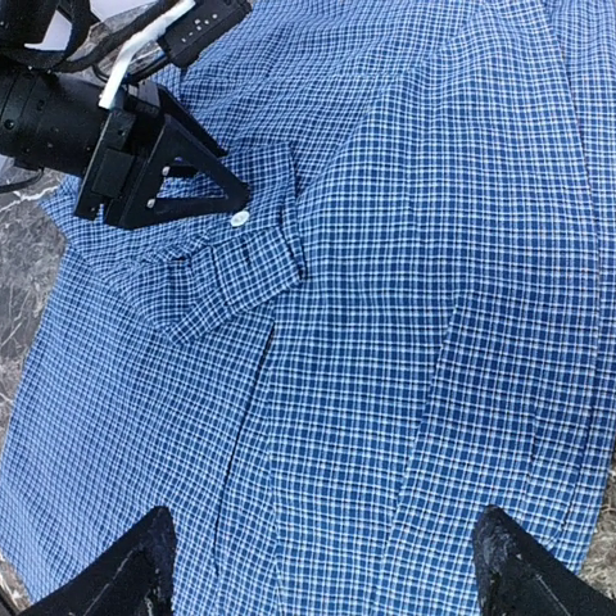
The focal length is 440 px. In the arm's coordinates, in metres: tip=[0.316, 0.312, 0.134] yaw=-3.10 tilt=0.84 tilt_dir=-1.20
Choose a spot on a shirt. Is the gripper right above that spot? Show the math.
Shirt: at (325, 377)
Spot straight below the gripper: (406, 491)
Gap right in the picture ≈ -0.042 m
Gap up in the picture ≈ 0.059 m
Picture right, in the arm's axes = (cos(yaw), sin(yaw)) = (cos(-3.10), sin(-3.10)) = (-0.999, -0.042)
Picture up, in the arm's axes = (-sin(yaw), cos(yaw)) = (0.042, -0.999)
Move = gap right × picture right + gap up × picture up = -0.042 × (-0.999, -0.042) + 0.059 × (0.042, -0.999) = (0.044, -0.057) m
Goal = tip + move = (0.316, 0.312) + (0.044, -0.057) = (0.360, 0.255) m
Distance to move = √(0.044² + (-0.057)²) = 0.072 m
Lined up (within 0.02 m)? 0.072 ≥ 0.02, so no
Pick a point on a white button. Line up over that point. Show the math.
White button: at (241, 217)
Spot straight below the gripper: (406, 491)
Gap right in the picture ≈ -0.091 m
Gap up in the picture ≈ 0.160 m
Picture right, in the arm's axes = (cos(yaw), sin(yaw)) = (cos(-3.10), sin(-3.10)) = (-0.999, -0.042)
Picture up, in the arm's axes = (-sin(yaw), cos(yaw)) = (0.042, -0.999)
Move = gap right × picture right + gap up × picture up = -0.091 × (-0.999, -0.042) + 0.160 × (0.042, -0.999) = (0.098, -0.156) m
Goal = tip + move = (0.316, 0.312) + (0.098, -0.156) = (0.414, 0.156) m
Distance to move = √(0.098² + (-0.156)²) = 0.184 m
Lined up to begin with (within 0.02 m)? 0.184 ≥ 0.02, so no
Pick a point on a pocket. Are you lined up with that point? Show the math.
Pocket: at (190, 275)
Spot straight below the gripper: (406, 491)
Gap right in the picture ≈ -0.129 m
Gap up in the picture ≈ 0.127 m
Picture right, in the arm's axes = (cos(yaw), sin(yaw)) = (cos(-3.10), sin(-3.10)) = (-0.999, -0.042)
Picture up, in the arm's axes = (-sin(yaw), cos(yaw)) = (0.042, -0.999)
Move = gap right × picture right + gap up × picture up = -0.129 × (-0.999, -0.042) + 0.127 × (0.042, -0.999) = (0.134, -0.121) m
Goal = tip + move = (0.316, 0.312) + (0.134, -0.121) = (0.450, 0.191) m
Distance to move = √(0.134² + (-0.121)²) = 0.181 m
Lined up (within 0.02 m)? 0.181 ≥ 0.02, so no
